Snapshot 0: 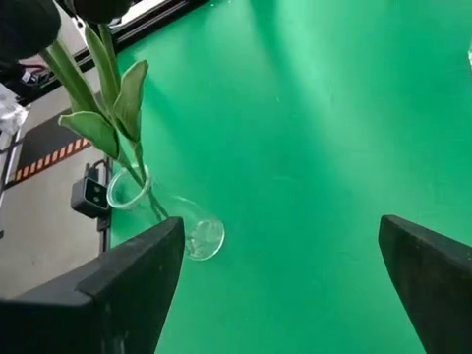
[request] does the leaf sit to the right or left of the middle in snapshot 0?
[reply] Left.
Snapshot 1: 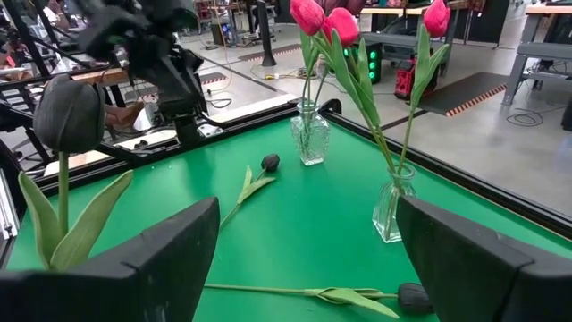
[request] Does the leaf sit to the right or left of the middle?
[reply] Left.
